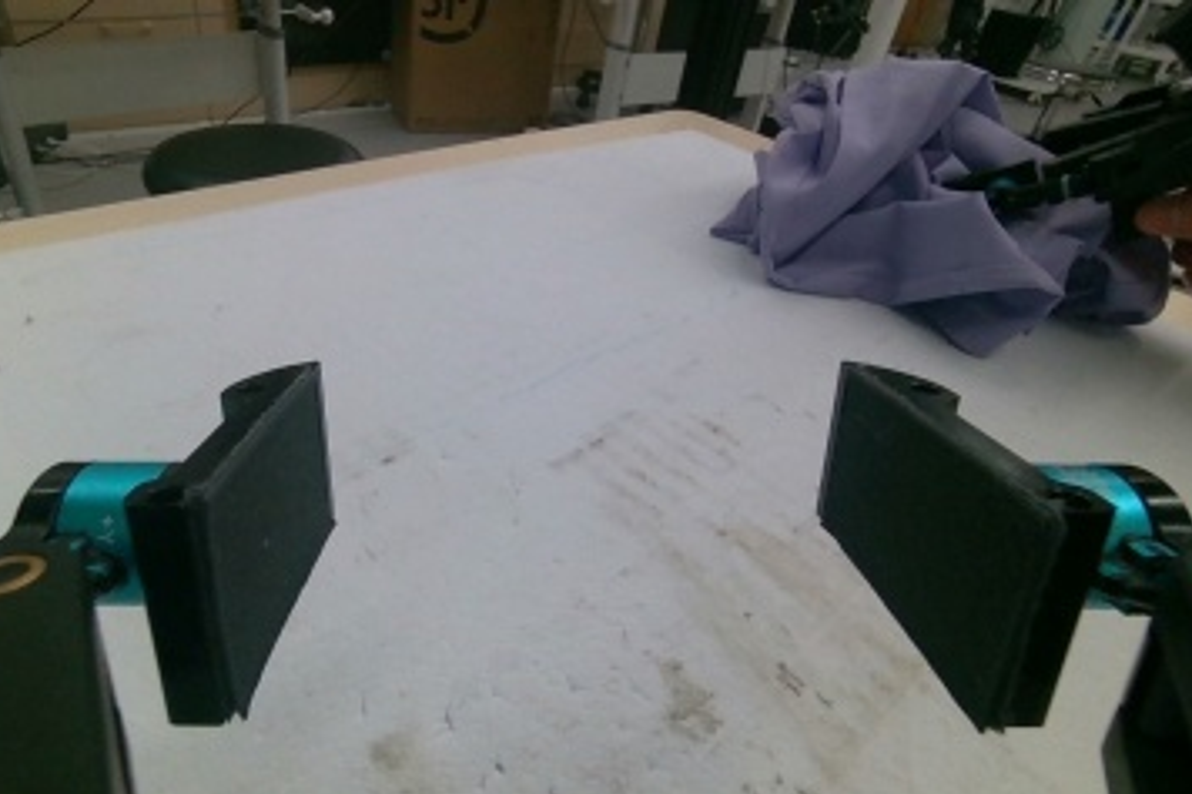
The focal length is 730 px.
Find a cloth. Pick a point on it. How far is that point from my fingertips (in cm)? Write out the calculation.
Where the fingertips would meet: at (574, 450), depth: about 11.4 cm
Cloth: at (855, 226), depth: about 37.4 cm
Ahead = object depth - fingertip depth = 37.4 - 11.4 = 26.0 cm
Right of the fingertips: about 16.7 cm
Down from the fingertips: about -9.8 cm
Straight-line distance = sqrt(ahead^2 + right^2 + down^2) = sqrt(26.0^2 + 16.7^2 + (-9.8)^2) = 32.4 cm
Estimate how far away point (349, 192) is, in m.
0.420
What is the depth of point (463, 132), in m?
2.604
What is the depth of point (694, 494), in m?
0.249
